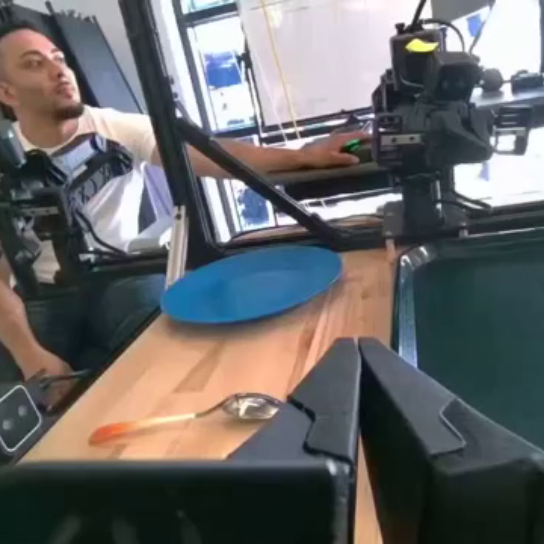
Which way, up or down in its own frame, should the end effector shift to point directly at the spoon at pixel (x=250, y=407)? down
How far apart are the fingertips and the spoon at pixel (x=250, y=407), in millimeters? 323
